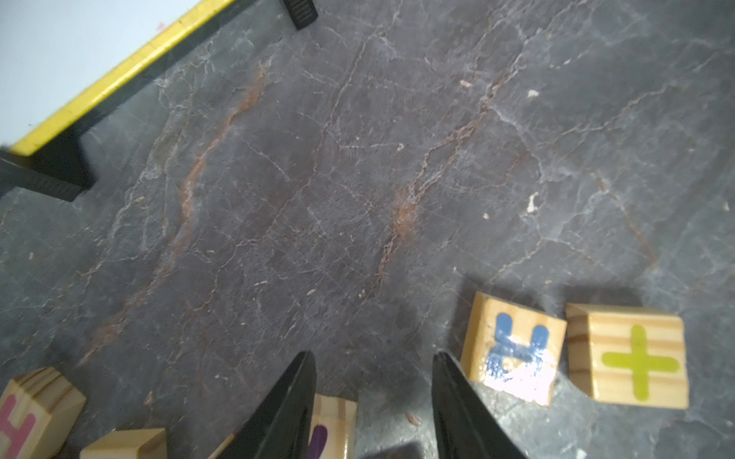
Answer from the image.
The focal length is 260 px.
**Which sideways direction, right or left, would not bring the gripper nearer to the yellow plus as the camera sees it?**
left

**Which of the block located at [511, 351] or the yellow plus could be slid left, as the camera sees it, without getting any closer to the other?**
the block

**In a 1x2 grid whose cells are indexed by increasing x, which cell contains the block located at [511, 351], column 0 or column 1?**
column 1

